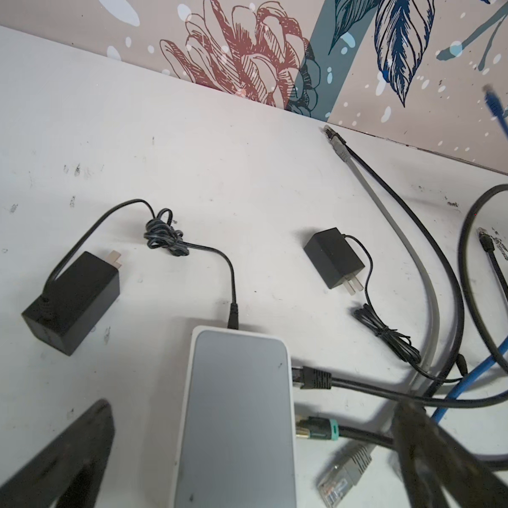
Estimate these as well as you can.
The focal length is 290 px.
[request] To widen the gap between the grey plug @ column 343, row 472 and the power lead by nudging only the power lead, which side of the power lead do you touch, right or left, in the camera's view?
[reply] right
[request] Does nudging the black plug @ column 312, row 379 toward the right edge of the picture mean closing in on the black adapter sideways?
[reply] no
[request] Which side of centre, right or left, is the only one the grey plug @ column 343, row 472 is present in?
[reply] right
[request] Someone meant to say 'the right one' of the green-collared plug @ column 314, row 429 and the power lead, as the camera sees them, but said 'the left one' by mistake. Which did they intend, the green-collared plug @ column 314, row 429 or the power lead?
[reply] the green-collared plug
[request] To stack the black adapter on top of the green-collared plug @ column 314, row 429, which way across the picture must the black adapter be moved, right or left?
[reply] right
